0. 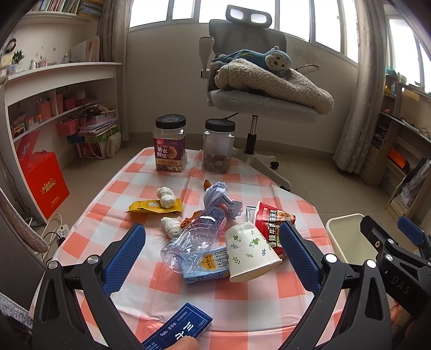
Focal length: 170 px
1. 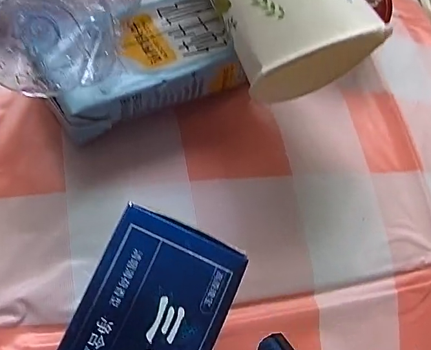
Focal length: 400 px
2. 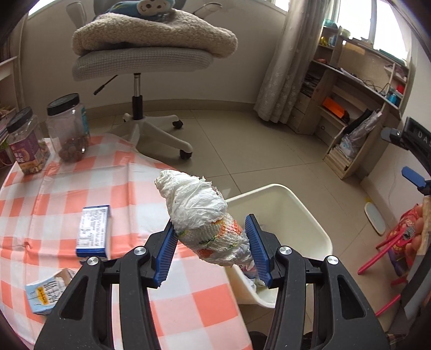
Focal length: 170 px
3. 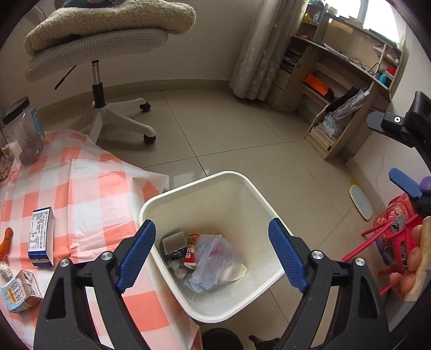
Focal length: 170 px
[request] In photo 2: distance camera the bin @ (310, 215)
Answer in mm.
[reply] 325 mm.
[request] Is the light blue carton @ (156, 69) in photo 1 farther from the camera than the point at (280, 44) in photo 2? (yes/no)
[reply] No.
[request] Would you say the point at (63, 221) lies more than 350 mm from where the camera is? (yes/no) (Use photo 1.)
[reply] No.
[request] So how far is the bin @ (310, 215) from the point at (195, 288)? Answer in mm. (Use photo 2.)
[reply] 287 mm.
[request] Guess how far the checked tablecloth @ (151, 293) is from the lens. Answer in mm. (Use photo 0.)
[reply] 211 mm.
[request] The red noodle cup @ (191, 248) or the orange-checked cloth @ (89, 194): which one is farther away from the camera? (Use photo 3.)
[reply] The red noodle cup.
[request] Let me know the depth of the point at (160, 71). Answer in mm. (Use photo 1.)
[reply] 166 mm.
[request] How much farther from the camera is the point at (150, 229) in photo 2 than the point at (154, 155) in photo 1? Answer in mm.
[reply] 69 mm.
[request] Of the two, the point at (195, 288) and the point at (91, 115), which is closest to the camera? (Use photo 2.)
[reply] The point at (195, 288).
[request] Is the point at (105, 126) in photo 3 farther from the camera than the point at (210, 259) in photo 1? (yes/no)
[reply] Yes.
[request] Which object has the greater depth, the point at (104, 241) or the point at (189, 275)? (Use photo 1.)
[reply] The point at (104, 241).
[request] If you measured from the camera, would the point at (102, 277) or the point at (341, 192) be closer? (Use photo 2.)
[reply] The point at (102, 277).
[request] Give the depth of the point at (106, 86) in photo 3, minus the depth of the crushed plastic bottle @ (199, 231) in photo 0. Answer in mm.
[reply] 606 mm.
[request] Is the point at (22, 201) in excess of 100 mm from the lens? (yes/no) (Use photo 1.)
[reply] Yes.
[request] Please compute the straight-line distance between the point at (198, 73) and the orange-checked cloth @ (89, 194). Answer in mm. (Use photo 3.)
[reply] 1236 mm.
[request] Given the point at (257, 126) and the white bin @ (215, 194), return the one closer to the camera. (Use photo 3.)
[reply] The white bin @ (215, 194).
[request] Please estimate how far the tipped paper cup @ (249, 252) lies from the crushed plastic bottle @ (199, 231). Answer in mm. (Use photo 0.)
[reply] 91 mm.
